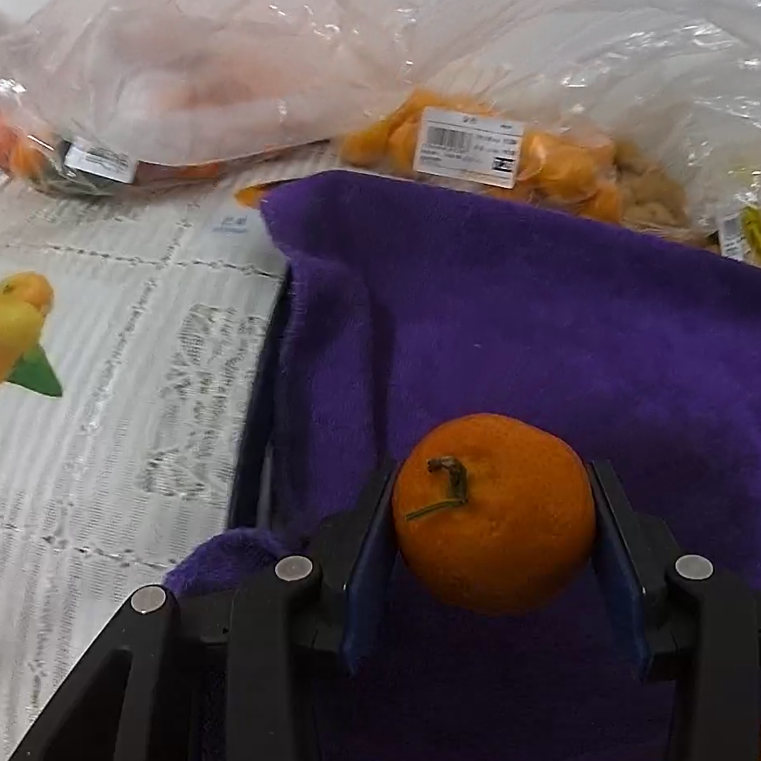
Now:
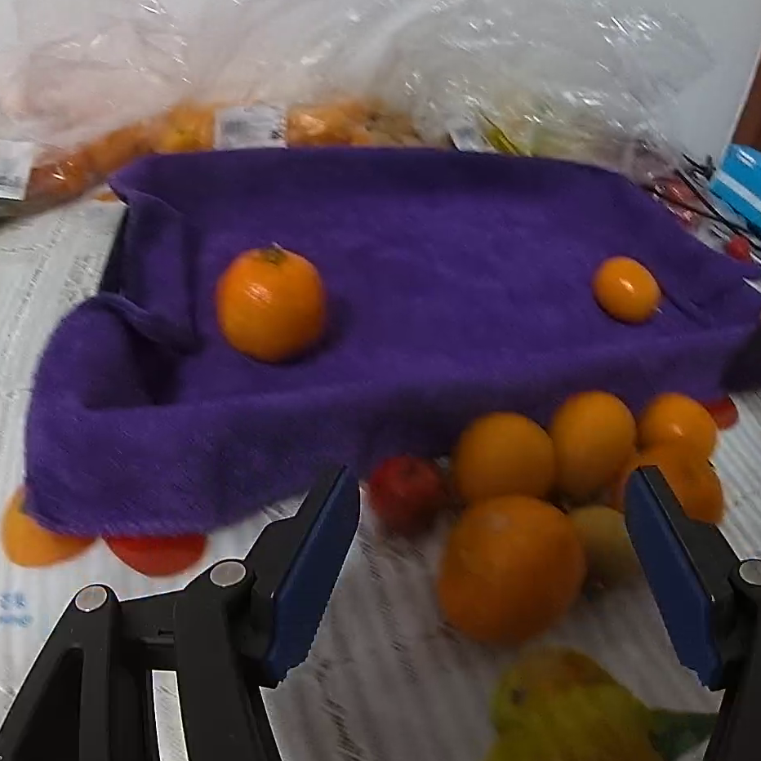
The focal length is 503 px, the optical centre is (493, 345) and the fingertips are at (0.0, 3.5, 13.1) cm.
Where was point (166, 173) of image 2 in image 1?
[349, 214]
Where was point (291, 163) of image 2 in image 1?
[522, 231]
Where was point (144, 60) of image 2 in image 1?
[342, 29]
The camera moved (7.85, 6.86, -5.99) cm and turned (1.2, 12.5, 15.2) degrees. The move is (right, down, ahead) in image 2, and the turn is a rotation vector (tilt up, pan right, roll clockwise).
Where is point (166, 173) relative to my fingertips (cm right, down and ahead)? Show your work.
Same point in image 1: (349, 214)
Lens distortion: too large to triangulate
Depth ≈ 22.7 cm
Right of the camera ≈ -18.4 cm
Down from the camera ≈ -9.7 cm
Offset = (right, down, depth) - fingertips = (-18.4, -9.7, 22.7) - (0.0, 3.5, 13.1) = (-18.4, -13.2, 9.6) cm
If I closed now, would that point be between the fingertips? no
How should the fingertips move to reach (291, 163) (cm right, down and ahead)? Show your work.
Same point in image 1: (522, 231)
Lens distortion: too large to triangulate
Depth ≈ 27.0 cm
Right of the camera ≈ -12.1 cm
Down from the camera ≈ -10.9 cm
Offset = (right, down, depth) - fingertips = (-12.1, -10.9, 27.0) - (0.0, 3.5, 13.1) = (-12.1, -14.4, 13.9) cm
If I closed now, would that point be between the fingertips? no
